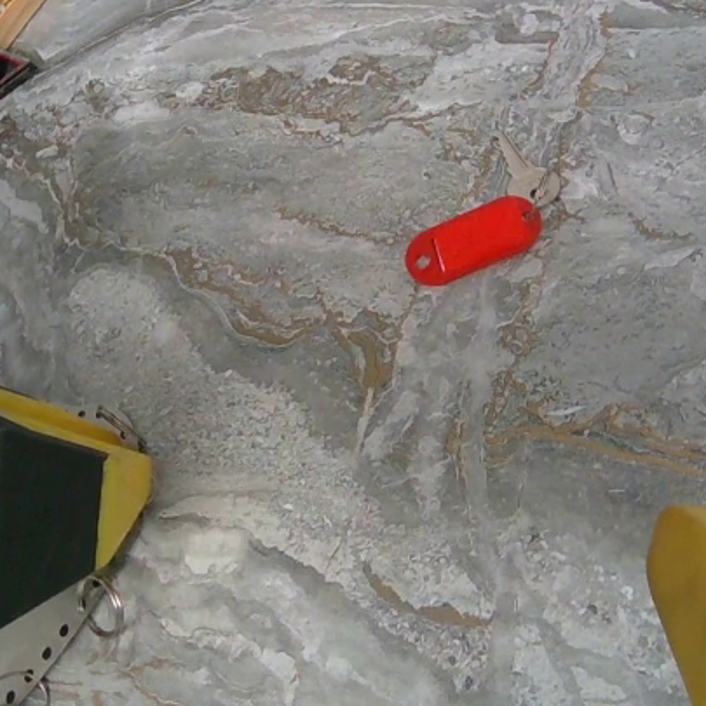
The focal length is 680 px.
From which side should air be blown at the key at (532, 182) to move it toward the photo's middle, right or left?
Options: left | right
right
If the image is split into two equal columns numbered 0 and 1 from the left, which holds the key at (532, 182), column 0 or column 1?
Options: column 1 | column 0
column 1
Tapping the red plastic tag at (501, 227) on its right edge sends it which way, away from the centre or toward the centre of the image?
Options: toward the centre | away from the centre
toward the centre
